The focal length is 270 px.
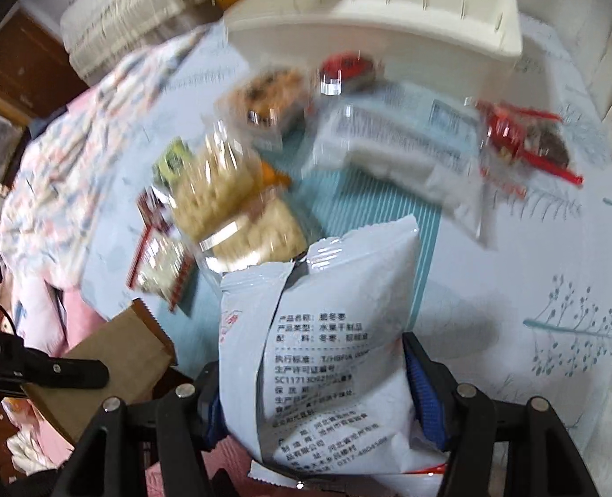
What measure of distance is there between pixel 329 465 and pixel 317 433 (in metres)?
0.01

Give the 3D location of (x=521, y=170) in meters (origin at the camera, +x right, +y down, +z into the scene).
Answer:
(0.201, -0.079, 0.189)

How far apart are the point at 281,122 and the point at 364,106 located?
81 mm

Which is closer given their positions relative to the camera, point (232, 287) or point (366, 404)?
point (366, 404)

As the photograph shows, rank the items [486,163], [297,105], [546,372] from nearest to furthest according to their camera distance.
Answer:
1. [546,372]
2. [486,163]
3. [297,105]

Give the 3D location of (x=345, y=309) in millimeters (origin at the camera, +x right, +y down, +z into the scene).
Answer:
(11, 16, 72)

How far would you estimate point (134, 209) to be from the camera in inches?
12.32

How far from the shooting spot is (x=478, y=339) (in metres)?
0.17

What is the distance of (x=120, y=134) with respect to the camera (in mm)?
582

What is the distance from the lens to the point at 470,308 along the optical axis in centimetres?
17.9

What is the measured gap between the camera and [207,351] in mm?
232

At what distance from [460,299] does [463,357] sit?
4.6cm

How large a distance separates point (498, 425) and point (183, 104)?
18.57 inches

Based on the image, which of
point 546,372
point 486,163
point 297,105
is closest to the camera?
point 546,372

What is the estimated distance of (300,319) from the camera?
7.2cm

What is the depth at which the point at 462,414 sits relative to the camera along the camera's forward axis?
0.06 metres

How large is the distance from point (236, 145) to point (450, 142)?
0.20 metres

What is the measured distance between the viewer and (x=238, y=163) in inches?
9.03

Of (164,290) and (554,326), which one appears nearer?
(554,326)

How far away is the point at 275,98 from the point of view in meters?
0.24

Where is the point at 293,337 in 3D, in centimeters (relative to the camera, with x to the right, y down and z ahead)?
(-0.3, 2.4, 6.9)

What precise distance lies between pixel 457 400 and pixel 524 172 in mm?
239

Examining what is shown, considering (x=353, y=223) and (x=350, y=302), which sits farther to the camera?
(x=353, y=223)
